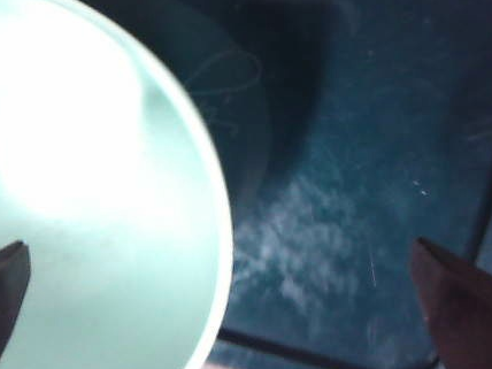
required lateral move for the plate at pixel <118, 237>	left
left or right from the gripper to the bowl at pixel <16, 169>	left
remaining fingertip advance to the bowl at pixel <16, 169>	0.06 m
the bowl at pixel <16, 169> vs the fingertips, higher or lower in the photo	higher
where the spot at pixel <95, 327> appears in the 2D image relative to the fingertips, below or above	below
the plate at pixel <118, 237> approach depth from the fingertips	0.05 m
